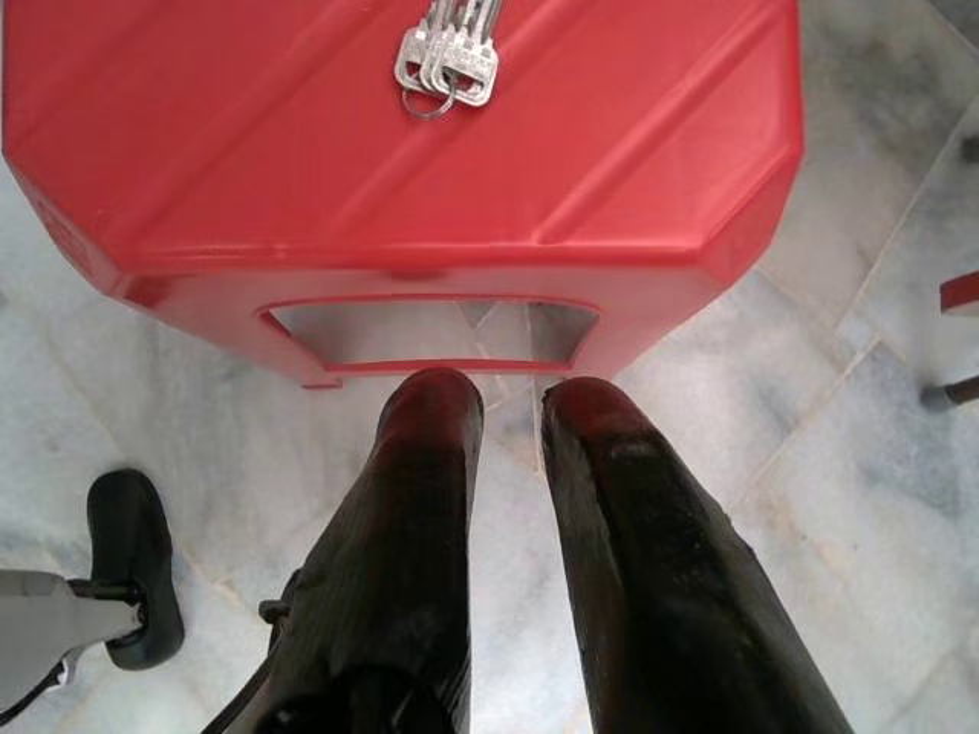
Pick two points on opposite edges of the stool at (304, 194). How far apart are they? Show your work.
Physical size ≈ 25.0 cm
Opposite edges: (25, 194), (788, 194)
Size in pixels = 788 - 25 = 763 px
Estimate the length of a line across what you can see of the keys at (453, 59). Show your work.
Physical size ≈ 3.2 cm
Opposite edges: (396, 59), (497, 59)
Size in pixels = 497 - 396 = 101 px
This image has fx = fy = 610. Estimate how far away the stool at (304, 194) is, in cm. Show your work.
Depth = focal length * physical size / size in pixels = 610 * 25.0 / 763 = 20.0 cm
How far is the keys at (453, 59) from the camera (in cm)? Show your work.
Depth = focal length * physical size / size in pixels = 610 * 3.2 / 101 = 19.3 cm
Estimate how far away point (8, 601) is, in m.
0.410
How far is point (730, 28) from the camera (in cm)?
20.0
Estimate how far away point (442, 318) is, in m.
0.628
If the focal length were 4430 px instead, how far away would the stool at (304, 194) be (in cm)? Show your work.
Depth = focal length * physical size / size in pixels = 4430 * 25.0 / 763 = 145.2 cm
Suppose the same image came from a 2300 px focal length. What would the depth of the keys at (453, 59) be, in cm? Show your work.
Depth = focal length * physical size / size in pixels = 2300 * 3.2 / 101 = 72.9 cm
